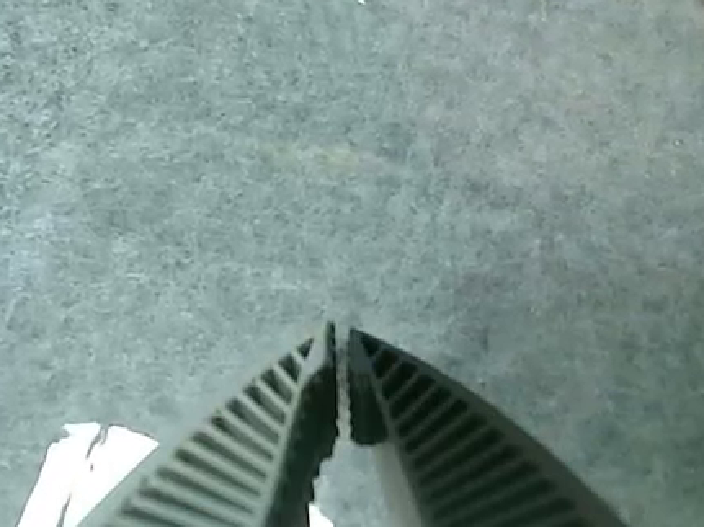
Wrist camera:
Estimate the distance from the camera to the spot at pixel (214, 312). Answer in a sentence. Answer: The camera is 0.187m from the spot at pixel (214, 312).
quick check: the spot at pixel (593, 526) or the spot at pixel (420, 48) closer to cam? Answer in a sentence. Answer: I'd say the spot at pixel (593, 526).
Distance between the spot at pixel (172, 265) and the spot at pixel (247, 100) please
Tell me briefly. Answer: Straight line: 0.047m.
